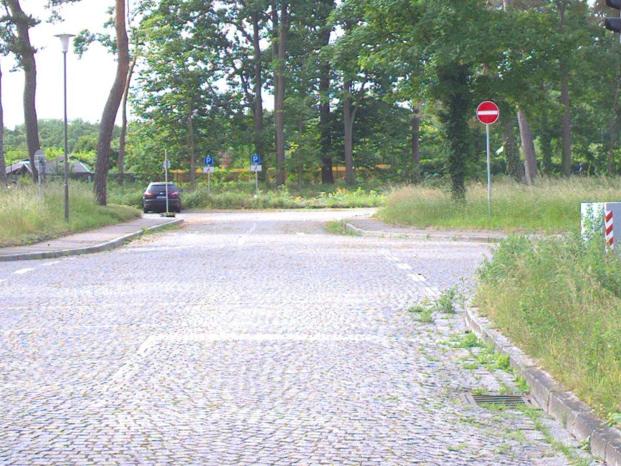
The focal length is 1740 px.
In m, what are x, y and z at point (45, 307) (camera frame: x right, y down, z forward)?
(-3.14, 0.87, 20.70)

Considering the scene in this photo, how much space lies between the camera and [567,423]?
11616 millimetres

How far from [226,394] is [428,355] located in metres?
3.36

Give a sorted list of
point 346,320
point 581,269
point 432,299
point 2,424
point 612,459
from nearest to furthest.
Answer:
1. point 612,459
2. point 2,424
3. point 581,269
4. point 346,320
5. point 432,299

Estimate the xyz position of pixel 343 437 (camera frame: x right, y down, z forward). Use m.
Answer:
(0.20, 1.19, 10.22)

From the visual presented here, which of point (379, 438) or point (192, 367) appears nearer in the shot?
point (379, 438)

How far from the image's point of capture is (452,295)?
71.5 ft

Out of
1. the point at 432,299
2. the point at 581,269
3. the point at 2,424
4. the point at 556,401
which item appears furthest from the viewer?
the point at 432,299

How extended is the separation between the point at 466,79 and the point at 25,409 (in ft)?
130

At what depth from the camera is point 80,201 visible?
48985mm

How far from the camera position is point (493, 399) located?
12.6 meters

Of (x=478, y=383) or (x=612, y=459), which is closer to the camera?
(x=612, y=459)

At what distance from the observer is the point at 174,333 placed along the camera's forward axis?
16.7 metres

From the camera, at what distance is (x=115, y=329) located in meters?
17.5

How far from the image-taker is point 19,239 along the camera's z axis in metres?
39.4

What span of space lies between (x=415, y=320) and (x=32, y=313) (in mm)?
4533

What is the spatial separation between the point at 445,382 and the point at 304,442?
3326 millimetres

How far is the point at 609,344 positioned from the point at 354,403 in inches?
93.0

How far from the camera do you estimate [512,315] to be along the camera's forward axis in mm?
16372

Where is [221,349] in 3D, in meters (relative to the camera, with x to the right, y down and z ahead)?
(-0.77, 1.00, 15.18)

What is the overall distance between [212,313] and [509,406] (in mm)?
7388

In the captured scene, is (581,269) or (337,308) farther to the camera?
(337,308)

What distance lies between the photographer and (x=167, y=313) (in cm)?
1932
